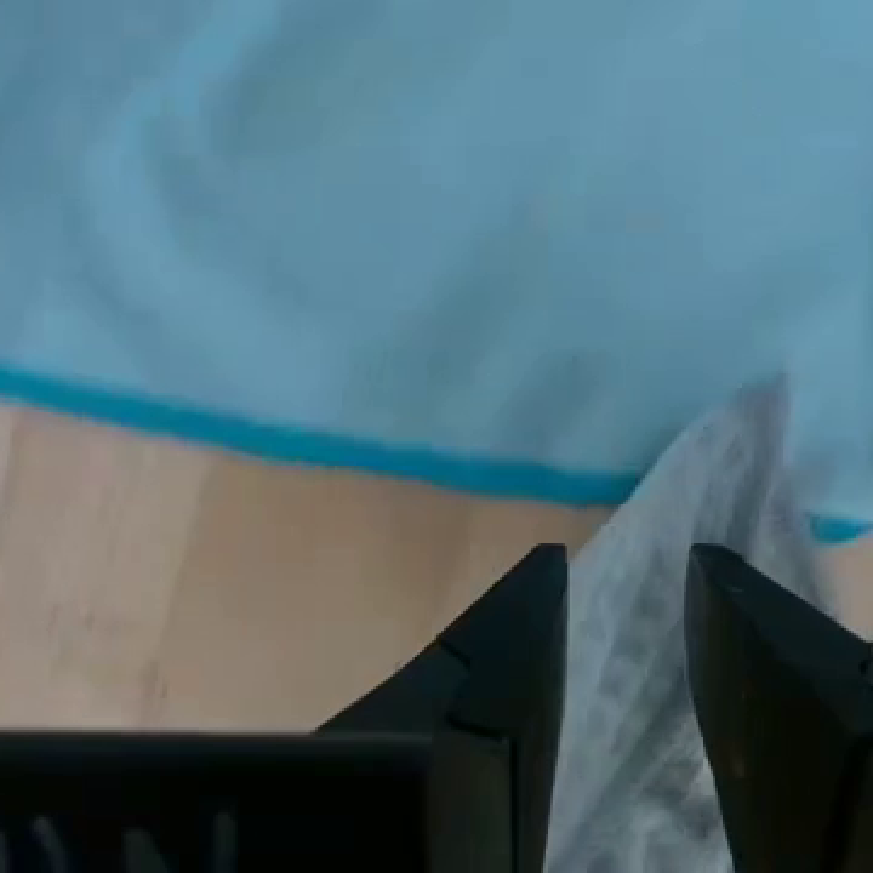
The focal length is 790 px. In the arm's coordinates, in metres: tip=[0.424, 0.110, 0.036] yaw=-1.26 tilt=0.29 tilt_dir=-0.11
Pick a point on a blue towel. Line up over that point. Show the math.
Blue towel: at (411, 238)
Going straight down, the gripper lands at: (590, 535)
Gap right in the image ≈ -0.031 m
Gap up in the image ≈ 0.053 m
Image right, in the arm's axes = (cos(yaw), sin(yaw)) = (cos(-1.26), sin(-1.26)) = (0.306, -0.952)
Image up, in the arm's axes = (-sin(yaw), cos(yaw)) = (0.952, 0.306)
Move = gap right × image right + gap up × image up = -0.031 × (0.306, -0.952) + 0.053 × (0.952, 0.306) = (0.041, 0.046) m
Goal = tip + move = (0.424, 0.110) + (0.041, 0.046) = (0.465, 0.156) m
Length of the move = √(0.041² + 0.046²) = 0.062 m
Lined up before the move (within 0.02 m)? 0.062 ≥ 0.02, so no
